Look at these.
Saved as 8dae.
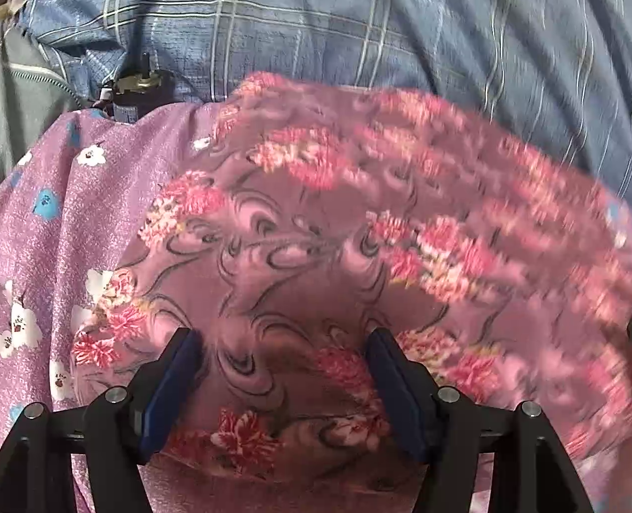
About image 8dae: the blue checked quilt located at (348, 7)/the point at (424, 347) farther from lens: The blue checked quilt located at (348, 7)
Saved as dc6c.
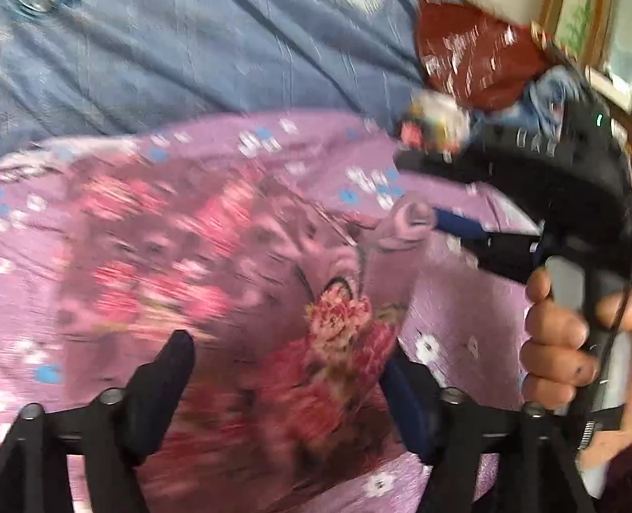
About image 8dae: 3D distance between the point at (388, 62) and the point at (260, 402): 30.5 centimeters
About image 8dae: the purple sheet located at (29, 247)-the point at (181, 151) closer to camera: The purple sheet located at (29, 247)
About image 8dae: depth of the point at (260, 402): 9.9 centimeters
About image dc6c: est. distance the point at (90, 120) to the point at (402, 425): 47.0 centimeters
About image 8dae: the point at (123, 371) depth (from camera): 9.3 centimeters
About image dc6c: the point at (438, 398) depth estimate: 7.8 centimeters
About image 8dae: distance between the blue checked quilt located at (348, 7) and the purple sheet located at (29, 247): 32.4 centimeters
